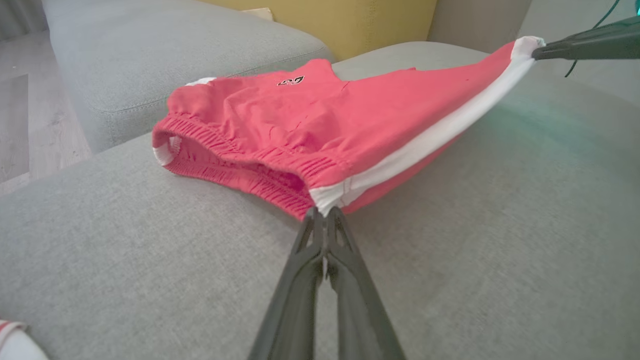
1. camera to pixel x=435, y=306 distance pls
About 137 mm.
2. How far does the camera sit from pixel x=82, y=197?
About 204 mm.
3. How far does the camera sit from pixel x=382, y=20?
About 624 mm.
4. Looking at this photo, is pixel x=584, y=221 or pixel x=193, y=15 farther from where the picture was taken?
Pixel x=193, y=15.
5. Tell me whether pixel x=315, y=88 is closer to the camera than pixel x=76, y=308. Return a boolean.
False
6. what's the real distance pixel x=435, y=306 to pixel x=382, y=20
About 678 mm.
